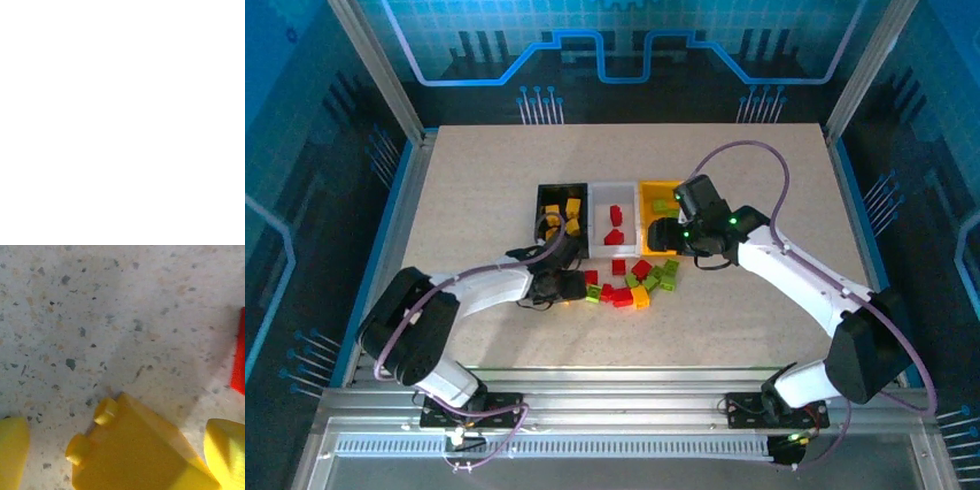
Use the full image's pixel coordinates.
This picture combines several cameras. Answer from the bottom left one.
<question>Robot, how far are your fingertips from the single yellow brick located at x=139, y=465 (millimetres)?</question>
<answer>Close to 17 millimetres.</answer>
